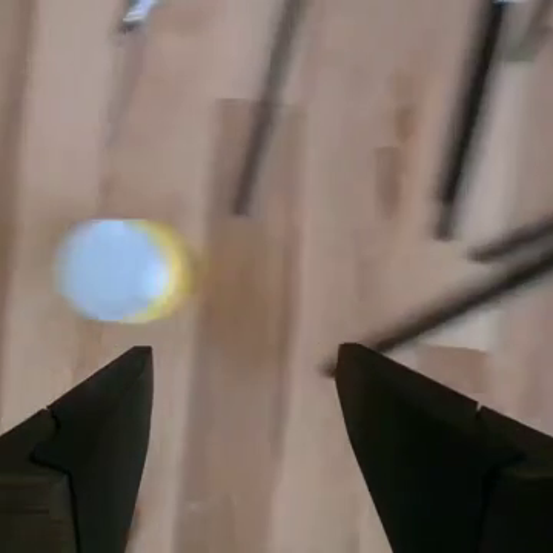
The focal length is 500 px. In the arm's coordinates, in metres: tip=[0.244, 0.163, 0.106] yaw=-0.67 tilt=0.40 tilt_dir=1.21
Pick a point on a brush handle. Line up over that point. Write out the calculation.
Brush handle: at (521, 272)
Going straight down, the gripper lands at: (263, 322)
Gap right in the picture ≈ 0.112 m
Gap up in the picture ≈ 0.023 m
Picture right, in the arm's axes = (cos(yaw), sin(yaw)) = (cos(-0.67), sin(-0.67)) = (0.784, -0.621)
Picture up, in the arm's axes = (-sin(yaw), cos(yaw)) = (0.621, 0.784)
Move = gap right * picture right + gap up * picture up = 0.112 * (0.784, -0.621) + 0.023 * (0.621, 0.784) = (0.102, -0.052) m
New position = tip + move = (0.244, 0.163) + (0.102, -0.052) = (0.346, 0.111) m
Distance to move = sqrt(0.102^2 + (-0.052)^2) = 0.114 m
Lined up already (within 0.02 m)? 0.114 >= 0.02, so no
